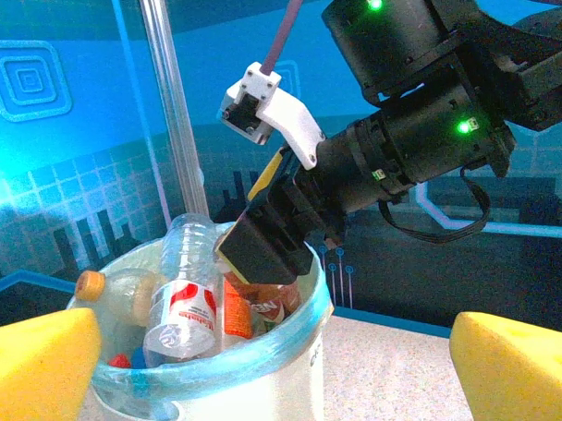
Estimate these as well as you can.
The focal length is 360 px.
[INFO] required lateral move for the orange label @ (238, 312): left
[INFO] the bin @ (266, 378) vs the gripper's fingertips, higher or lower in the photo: lower
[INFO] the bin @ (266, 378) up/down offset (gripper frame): down by 18.1 cm
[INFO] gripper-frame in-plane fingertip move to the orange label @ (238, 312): left by 3.8 cm, down by 21.7 cm
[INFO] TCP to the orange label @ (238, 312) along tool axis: 22.7 cm
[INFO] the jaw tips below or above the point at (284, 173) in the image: below
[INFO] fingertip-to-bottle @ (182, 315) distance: 26.4 cm
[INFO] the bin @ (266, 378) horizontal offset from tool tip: left by 0.5 cm
